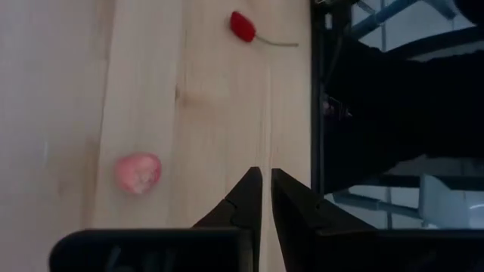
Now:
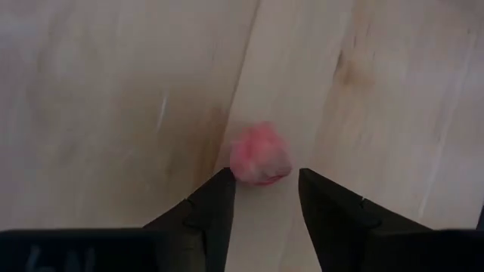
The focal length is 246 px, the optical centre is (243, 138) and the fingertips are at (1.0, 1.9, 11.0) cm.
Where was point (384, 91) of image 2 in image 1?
[214, 106]
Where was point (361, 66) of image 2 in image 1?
[194, 94]
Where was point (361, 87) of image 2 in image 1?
[197, 107]
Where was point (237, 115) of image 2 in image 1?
[108, 143]
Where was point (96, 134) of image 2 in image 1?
out of view
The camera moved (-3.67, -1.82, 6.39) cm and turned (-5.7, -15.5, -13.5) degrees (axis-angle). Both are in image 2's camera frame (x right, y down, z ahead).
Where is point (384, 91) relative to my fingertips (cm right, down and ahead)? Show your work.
Match in image 1: (214, 106)
Lens distortion: small
Corrected for the turn = (214, 106) rotated by (5.7, 15.5, 13.5) degrees = (292, 82)
Disparity in x = 292 - 384 = -92 px
Pixels from centre = 292 - 243 = 49 px
Depth = (focal length * move right - pixels from centre * move ahead) / disparity = (246 * (-3.67) - 49 * 6.39) / (-92) = (-902.82 - 313.11) / (-92) = -1215.93 / (-92) = 13.2 cm
Right of the camera = (x - centre x) * depth / focal length = (384 - 243) * 13.2 / 246 = 7.6 cm
Down from the camera = (y - centre y) * depth / focal length = (91 - 138) * 13.2 / 246 = -2.5 cm
From the fingertips = (right, down, depth) - fingertips = (7.6, -2.5, 13.2) - (1.0, 1.9, 11.0) = (6.6, -4.4, 2.2) cm
Between the fingers? no
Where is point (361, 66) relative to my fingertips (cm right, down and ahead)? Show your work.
Match in image 1: (194, 94)
Lens distortion: small
Corrected for the turn = (194, 94) rotated by (5.7, 15.5, 13.5) degrees = (275, 66)
Disparity in x = 275 - 361 = -86 px
Pixels from centre = 275 - 243 = 32 px
Depth = (focal length * move right - pixels from centre * move ahead) / disparity = (246 * (-3.67) - 32 * 6.39) / (-86) = (-902.82 - 204.48) / (-86) = -1107.3 / (-86) = 12.9 cm
Right of the camera = (x - centre x) * depth / focal length = (361 - 243) * 12.9 / 246 = 6.2 cm
Down from the camera = (y - centre y) * depth / focal length = (66 - 138) * 12.9 / 246 = -3.8 cm
From the fingertips = (right, down, depth) - fingertips = (6.2, -3.8, 12.9) - (1.0, 1.9, 11.0) = (5.2, -5.7, 1.9) cm
Between the fingers? no
